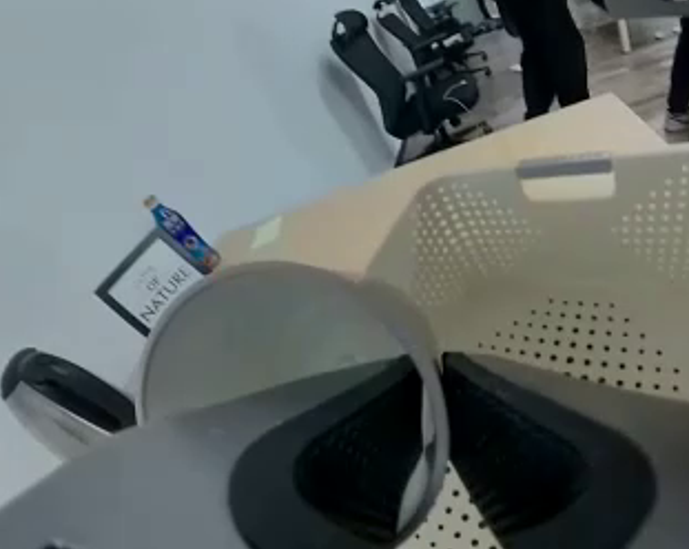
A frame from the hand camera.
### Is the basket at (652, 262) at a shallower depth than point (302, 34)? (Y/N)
Y

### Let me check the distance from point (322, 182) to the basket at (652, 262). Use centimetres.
Approx. 134.8 cm

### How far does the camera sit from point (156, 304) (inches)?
Approx. 22.5 in

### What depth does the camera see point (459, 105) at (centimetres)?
Approx. 170.9 cm

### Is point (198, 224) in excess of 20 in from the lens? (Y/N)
Y

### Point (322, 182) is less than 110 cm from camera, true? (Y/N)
N

